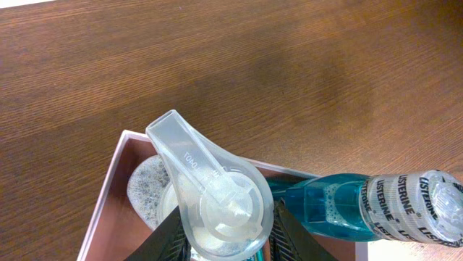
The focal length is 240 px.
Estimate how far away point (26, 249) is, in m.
0.195
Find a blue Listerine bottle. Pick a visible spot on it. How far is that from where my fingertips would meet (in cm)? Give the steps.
Where the fingertips would meet: at (229, 214), depth ≈ 9.5 cm
Blue Listerine bottle: at (349, 206), depth ≈ 12.4 cm
Ahead = object depth - fingertip depth = 12.4 - 9.5 = 2.9 cm
Right of the fingertips ≈ 6.3 cm
Down from the fingertips ≈ 0.6 cm
Distance = sqrt(ahead^2 + right^2 + down^2) = sqrt(2.9^2 + 6.3^2 + 0.6^2) = 7.0 cm
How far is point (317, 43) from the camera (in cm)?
35.3
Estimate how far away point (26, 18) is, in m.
0.252
